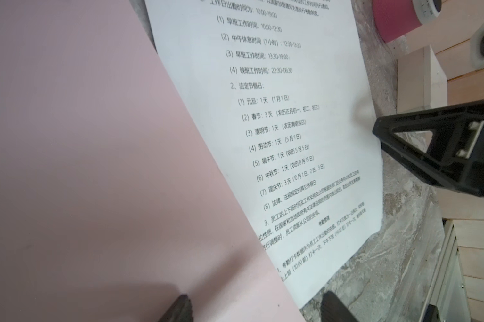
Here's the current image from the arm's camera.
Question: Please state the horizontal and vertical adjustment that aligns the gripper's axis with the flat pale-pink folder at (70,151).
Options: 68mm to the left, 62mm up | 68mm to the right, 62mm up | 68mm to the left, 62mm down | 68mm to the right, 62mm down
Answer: 68mm to the left, 62mm up

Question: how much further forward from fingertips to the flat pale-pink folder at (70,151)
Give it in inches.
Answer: 0.6in

